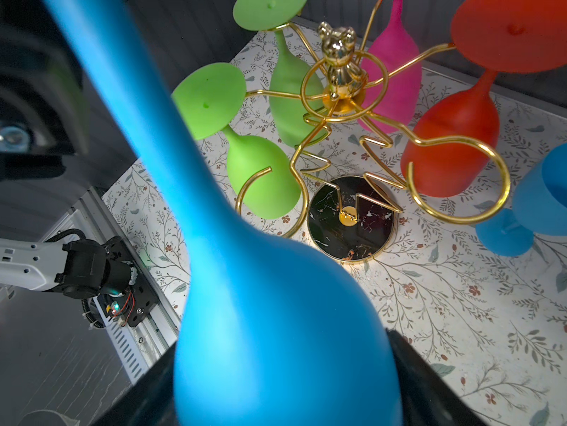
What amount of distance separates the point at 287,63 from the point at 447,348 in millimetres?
421

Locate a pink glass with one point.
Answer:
(395, 98)

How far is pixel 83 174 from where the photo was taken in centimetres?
66.0

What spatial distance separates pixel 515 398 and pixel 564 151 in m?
0.291

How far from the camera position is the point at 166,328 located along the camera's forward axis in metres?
0.478

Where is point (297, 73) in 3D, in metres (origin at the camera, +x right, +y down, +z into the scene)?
(0.016, -0.154, 0.277)

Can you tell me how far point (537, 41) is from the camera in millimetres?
135

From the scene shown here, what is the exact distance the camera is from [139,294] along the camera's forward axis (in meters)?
0.510

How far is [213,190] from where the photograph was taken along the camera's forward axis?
1.90 inches

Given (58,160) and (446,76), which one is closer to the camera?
(58,160)

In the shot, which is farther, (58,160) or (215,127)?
(215,127)

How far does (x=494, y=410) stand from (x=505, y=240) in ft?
0.712

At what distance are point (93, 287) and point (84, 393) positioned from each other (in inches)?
8.68

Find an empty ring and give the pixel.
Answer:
(458, 176)

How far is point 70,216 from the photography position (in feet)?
2.198

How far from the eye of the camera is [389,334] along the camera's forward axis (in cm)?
7.1

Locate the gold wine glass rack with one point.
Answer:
(336, 73)

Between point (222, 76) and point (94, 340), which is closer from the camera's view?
point (222, 76)

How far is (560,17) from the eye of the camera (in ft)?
0.442

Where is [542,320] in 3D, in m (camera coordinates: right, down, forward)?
(0.357, 0.137, 0.316)
